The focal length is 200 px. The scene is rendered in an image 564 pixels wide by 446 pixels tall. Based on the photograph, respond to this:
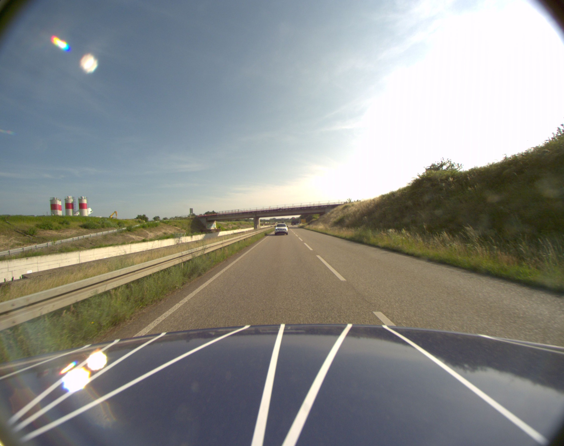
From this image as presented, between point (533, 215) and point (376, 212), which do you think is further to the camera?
point (376, 212)

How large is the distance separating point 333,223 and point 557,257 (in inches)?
1240

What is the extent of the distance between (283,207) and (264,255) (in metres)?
65.8

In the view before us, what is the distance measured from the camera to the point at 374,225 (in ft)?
73.1

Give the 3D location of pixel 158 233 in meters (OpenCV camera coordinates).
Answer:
(-42.43, 2.81, 67.47)

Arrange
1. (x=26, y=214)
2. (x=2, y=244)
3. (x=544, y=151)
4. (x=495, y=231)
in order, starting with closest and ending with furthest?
(x=495, y=231)
(x=544, y=151)
(x=2, y=244)
(x=26, y=214)

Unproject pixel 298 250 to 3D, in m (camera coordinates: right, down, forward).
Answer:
(0.93, 1.54, 11.90)

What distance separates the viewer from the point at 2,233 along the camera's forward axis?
36.7 meters

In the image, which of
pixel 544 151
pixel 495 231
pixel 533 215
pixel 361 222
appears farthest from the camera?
pixel 361 222

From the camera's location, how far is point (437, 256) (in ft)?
26.0

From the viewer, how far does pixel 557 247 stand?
6.55 metres

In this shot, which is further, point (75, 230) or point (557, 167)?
point (75, 230)

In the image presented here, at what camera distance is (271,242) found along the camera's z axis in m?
17.2

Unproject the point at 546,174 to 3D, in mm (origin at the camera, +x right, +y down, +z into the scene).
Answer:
(13028, -2473, 9790)

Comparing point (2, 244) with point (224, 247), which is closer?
point (224, 247)

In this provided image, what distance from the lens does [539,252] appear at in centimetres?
710

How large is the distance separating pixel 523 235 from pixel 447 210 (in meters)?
6.75

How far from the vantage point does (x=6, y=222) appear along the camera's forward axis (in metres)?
39.5

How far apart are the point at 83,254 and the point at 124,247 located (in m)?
7.73

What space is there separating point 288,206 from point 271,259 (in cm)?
6580

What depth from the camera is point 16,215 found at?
139 feet

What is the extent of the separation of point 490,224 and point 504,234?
145cm

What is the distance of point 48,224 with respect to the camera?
45.4 metres
